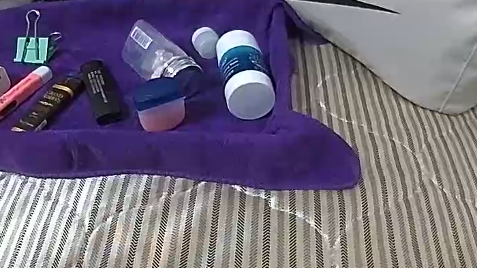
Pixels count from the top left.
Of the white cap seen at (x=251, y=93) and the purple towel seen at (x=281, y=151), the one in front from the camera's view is the purple towel.
